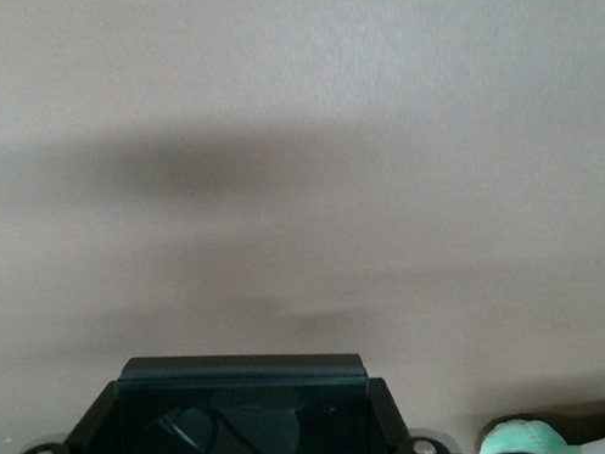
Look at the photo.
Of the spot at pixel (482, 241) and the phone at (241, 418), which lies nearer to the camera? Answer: the phone at (241, 418)
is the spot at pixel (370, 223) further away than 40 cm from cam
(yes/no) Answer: no
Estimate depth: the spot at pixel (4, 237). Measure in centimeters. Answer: 20.8 cm
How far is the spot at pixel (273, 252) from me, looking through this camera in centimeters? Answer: 21.4 cm
